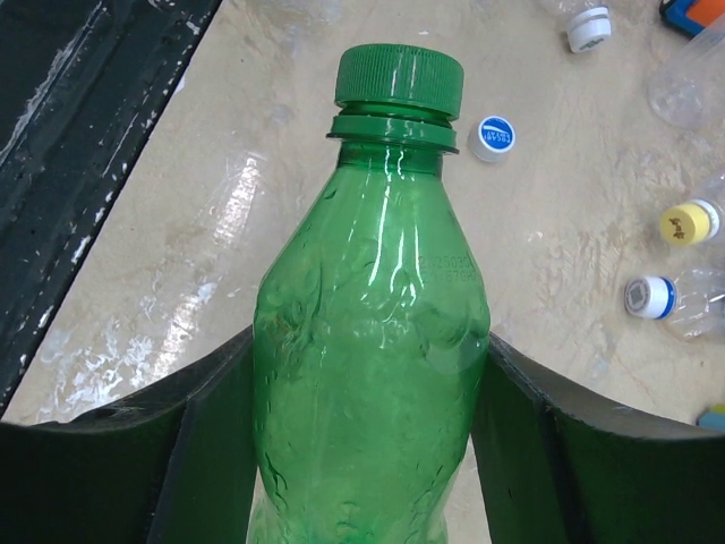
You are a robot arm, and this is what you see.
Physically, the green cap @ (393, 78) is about 2.8 cm in length.
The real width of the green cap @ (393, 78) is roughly 1.9 cm.
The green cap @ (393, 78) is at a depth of 9.2 cm.
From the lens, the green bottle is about 9.3 cm away.
